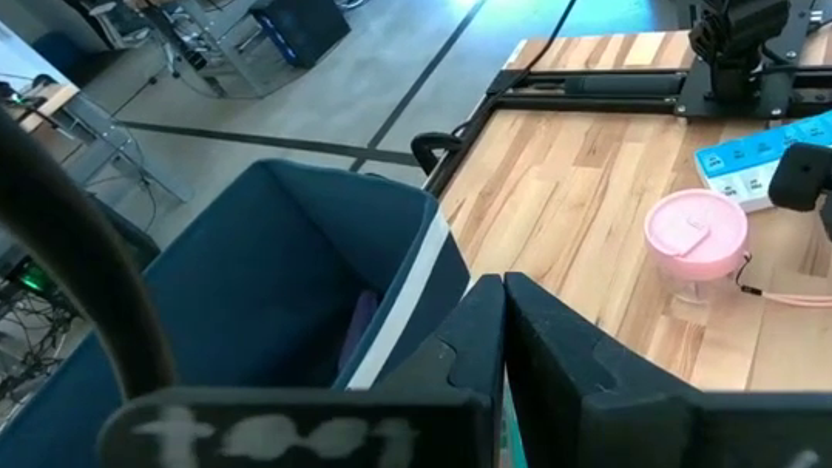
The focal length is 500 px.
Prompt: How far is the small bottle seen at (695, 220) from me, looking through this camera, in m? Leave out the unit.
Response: 0.473

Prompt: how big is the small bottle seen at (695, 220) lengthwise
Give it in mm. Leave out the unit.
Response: 120

